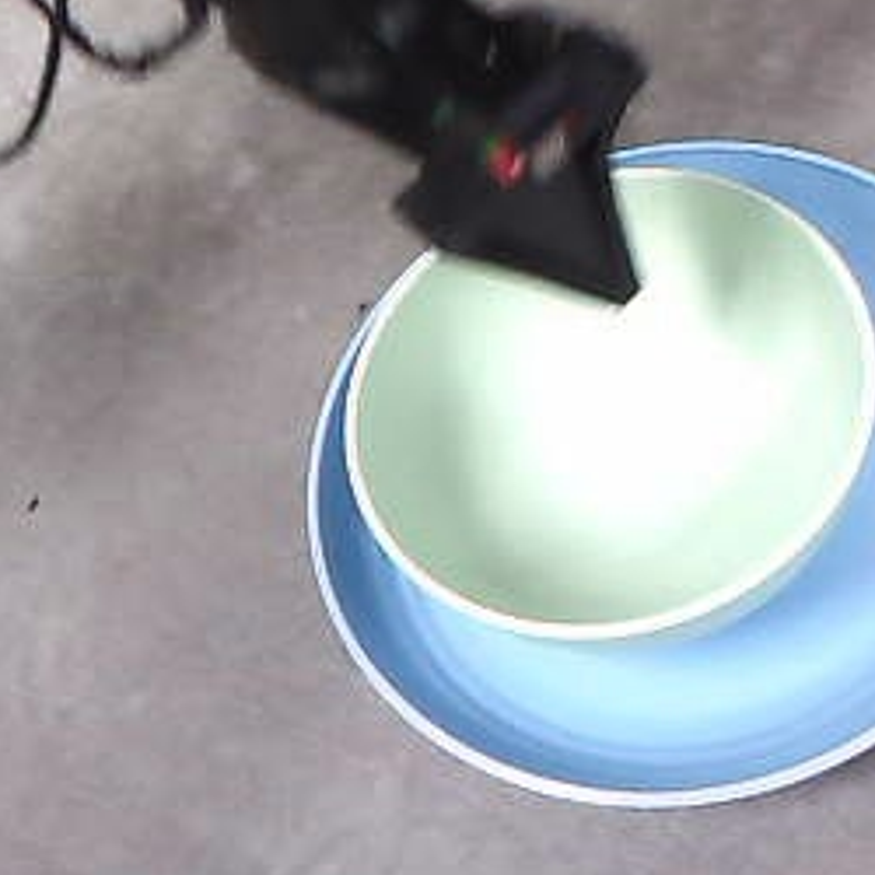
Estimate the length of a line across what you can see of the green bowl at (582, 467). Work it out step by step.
True size: about 13.5 cm
Edge pixels: (374, 527), (866, 308)
Size in pixels = sqrt((866 - 374)^2 + (527 - 308)^2) = 539 px
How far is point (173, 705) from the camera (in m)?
0.446
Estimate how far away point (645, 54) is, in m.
0.524
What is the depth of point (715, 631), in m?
0.401
